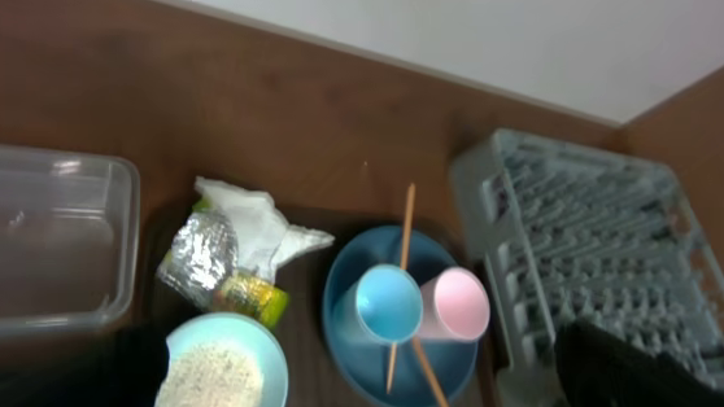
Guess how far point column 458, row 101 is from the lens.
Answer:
Roughly 748 mm.
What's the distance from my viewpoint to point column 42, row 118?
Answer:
Roughly 426 mm.
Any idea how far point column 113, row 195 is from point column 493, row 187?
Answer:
Roughly 458 mm.
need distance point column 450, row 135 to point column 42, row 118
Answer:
Roughly 550 mm.
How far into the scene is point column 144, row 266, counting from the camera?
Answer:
Roughly 414 mm.
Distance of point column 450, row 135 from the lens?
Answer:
Roughly 700 mm.
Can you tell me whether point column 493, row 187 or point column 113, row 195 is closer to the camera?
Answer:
Point column 113, row 195.
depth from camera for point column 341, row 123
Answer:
Roughly 604 mm.
